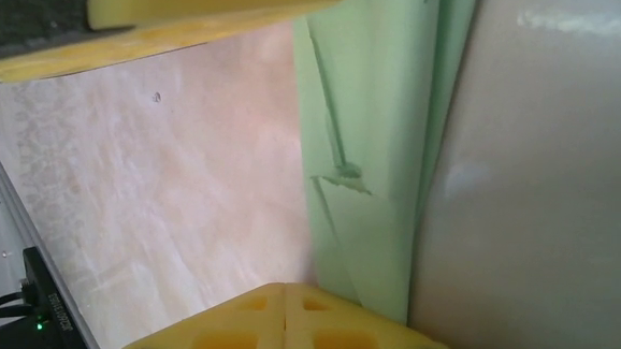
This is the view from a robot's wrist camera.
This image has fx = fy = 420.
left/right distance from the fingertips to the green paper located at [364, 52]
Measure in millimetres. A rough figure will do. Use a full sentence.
Taken left-right from the claw, the green paper located at [364, 52] is located 12 millimetres right.
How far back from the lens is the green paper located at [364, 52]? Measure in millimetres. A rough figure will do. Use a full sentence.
The green paper located at [364, 52] sits 69 millimetres from the camera.
